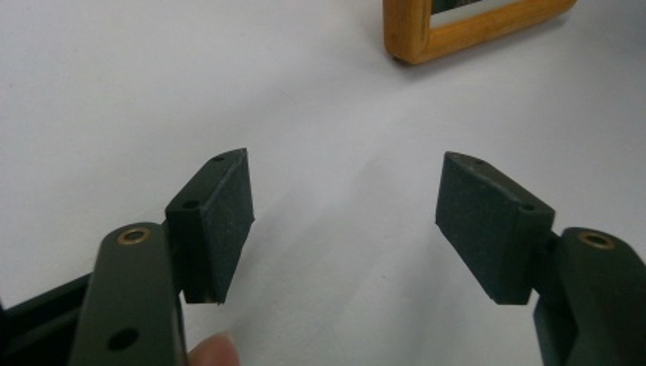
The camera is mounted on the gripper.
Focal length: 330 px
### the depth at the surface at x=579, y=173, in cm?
14.7 cm

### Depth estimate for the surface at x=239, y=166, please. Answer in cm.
9.3 cm

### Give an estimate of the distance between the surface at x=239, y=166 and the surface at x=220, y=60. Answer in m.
0.093 m

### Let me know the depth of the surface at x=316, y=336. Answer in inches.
4.3 in

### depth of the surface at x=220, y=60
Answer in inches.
6.4 in

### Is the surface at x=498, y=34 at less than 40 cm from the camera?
yes

